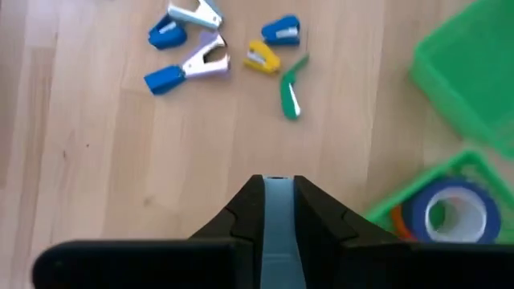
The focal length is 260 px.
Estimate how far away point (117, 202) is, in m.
0.298
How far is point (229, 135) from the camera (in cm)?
28.0
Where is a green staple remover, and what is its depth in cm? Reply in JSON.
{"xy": [291, 109], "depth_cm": 26.0}
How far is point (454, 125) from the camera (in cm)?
24.1
